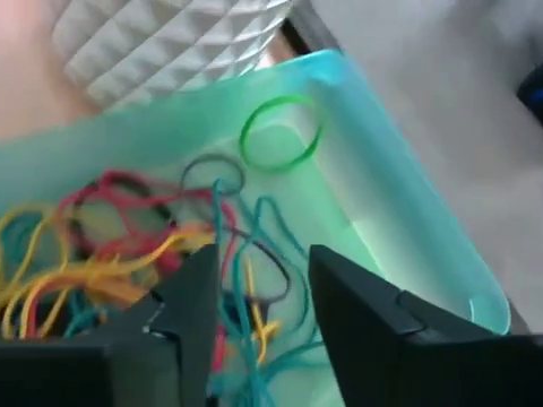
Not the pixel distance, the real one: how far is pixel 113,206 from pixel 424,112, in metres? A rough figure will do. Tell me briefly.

The distance from pixel 113,206 to pixel 424,112 is 1.83m.

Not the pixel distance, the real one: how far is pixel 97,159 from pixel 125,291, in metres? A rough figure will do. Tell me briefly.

The distance from pixel 97,159 to pixel 125,291 is 0.07m.

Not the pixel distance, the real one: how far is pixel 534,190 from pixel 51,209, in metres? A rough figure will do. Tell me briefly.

The distance from pixel 534,190 to pixel 51,209 is 2.21m.

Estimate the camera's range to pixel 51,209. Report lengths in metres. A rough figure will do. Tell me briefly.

In this image, the depth of pixel 51,209 is roughly 0.18m.

